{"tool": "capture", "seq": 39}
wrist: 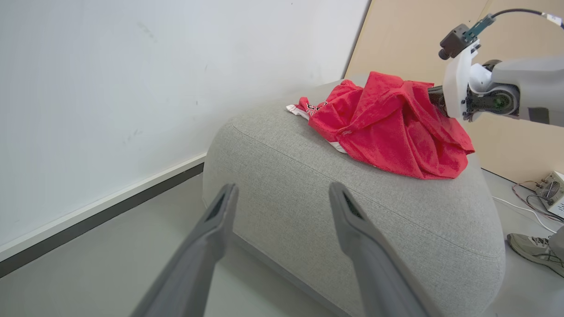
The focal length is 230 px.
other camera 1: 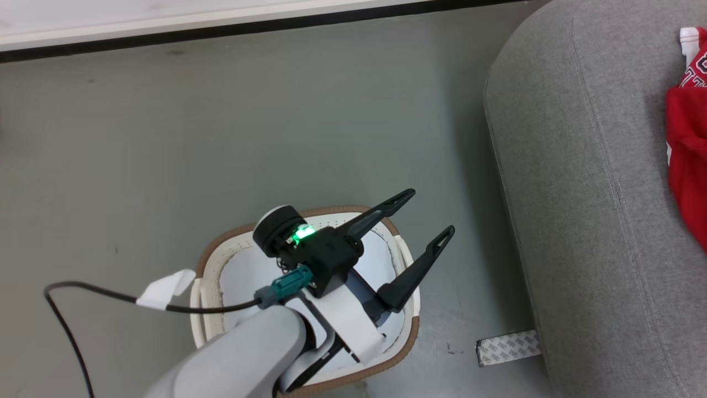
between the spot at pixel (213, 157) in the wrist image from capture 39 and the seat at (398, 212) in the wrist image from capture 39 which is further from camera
Farther: the spot at pixel (213, 157) in the wrist image from capture 39
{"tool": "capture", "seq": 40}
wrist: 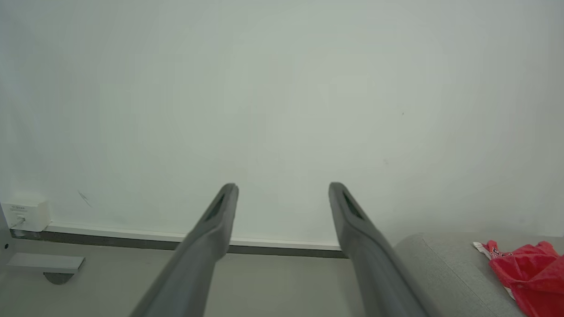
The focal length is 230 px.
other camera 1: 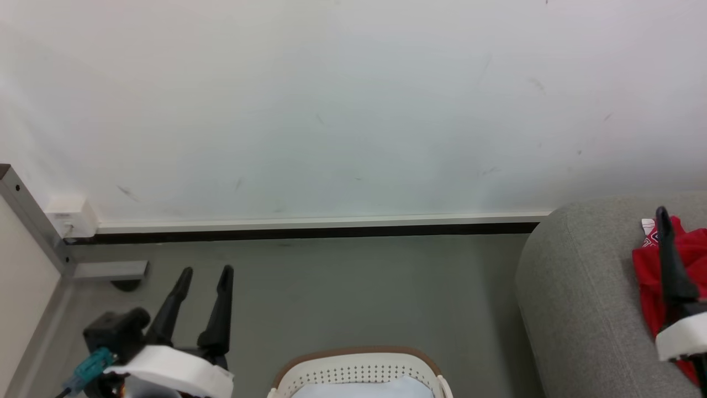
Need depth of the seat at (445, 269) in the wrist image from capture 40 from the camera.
It's 49.9 centimeters away.
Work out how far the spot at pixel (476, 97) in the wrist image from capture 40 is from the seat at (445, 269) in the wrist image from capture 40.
Roughly 55.8 centimeters in a straight line.
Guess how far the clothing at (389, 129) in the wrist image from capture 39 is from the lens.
About 35.7 centimeters from the camera.
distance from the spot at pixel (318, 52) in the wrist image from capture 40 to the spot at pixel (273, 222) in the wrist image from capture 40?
Estimated: 53.8 centimeters.
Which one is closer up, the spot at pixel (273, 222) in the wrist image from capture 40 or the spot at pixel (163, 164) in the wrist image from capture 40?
The nearer one is the spot at pixel (163, 164) in the wrist image from capture 40.
